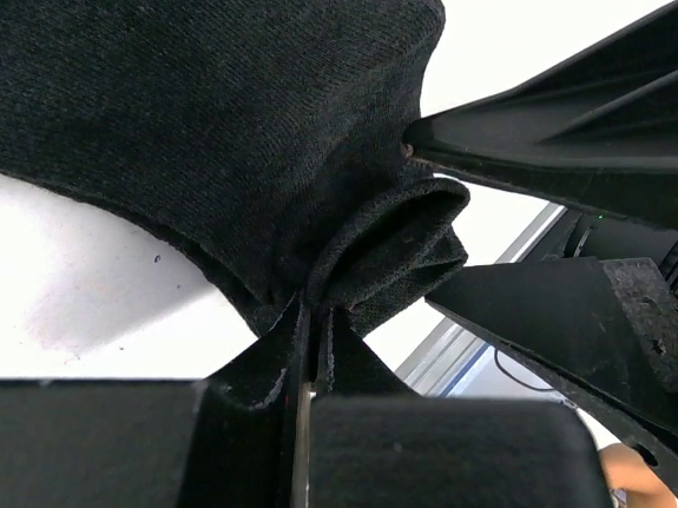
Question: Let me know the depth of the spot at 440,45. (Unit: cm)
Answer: approximately 16.5 cm

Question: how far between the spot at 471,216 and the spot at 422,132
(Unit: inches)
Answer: approximately 5.2 in

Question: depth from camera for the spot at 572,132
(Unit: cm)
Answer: approximately 9.7 cm

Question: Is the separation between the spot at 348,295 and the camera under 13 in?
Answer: yes

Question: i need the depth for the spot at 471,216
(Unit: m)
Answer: approximately 0.243 m

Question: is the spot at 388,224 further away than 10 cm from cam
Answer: yes

